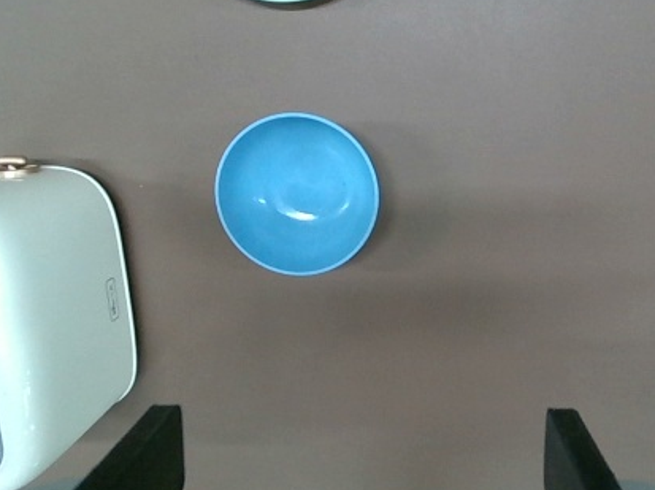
Q1. Which side of the image centre has room free of the toaster, right or left? Return JSON.
A1. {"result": "right"}

Q2. If this photo were cropped to just its left half, would most of the toaster survive the crop? Return JSON.
A2. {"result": "yes"}

